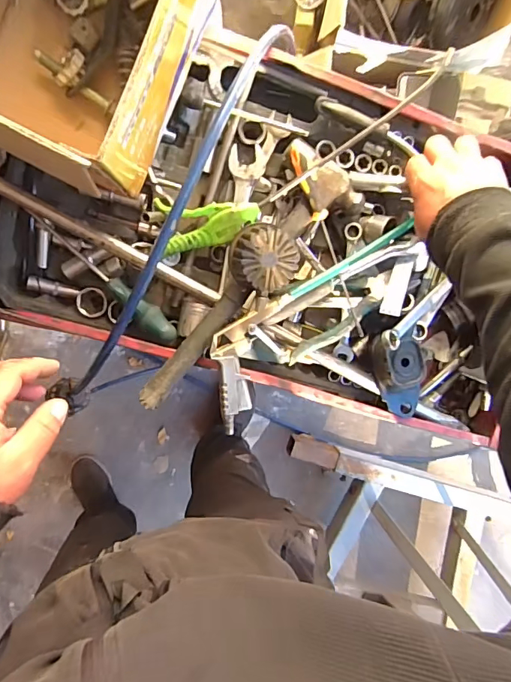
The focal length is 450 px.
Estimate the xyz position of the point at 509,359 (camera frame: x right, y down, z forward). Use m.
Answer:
(0.215, 0.016, 0.378)

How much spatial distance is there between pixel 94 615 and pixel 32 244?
413 millimetres

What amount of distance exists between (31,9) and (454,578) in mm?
1621

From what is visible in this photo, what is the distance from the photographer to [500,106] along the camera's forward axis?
1.068 metres

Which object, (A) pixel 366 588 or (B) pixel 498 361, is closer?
(B) pixel 498 361

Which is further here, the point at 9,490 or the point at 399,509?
the point at 399,509

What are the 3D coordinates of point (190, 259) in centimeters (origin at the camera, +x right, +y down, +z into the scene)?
(-7.9, -9.8, 55.9)

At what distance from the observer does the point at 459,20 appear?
45.42 inches

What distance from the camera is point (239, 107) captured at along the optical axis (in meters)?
0.539

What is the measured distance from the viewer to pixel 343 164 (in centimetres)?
56.5

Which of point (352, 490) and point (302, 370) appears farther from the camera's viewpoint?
point (352, 490)

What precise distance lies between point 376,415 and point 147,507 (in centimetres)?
99.2

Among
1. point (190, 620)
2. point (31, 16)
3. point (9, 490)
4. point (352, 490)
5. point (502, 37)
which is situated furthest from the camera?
point (352, 490)

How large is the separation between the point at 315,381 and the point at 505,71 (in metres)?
1.197

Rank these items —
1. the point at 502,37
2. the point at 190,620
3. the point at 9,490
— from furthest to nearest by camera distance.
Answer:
the point at 502,37, the point at 9,490, the point at 190,620

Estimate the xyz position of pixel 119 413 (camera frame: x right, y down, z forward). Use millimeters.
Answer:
(-403, 219, 1341)

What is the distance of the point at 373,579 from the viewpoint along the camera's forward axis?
141.6 centimetres

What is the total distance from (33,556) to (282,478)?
0.776 meters

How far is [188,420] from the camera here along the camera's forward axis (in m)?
1.346

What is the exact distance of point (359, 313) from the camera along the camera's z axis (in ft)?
1.824

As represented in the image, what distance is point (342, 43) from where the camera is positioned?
42.58 inches

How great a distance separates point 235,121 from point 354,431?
108.0 cm

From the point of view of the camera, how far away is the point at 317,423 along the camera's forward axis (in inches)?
54.80
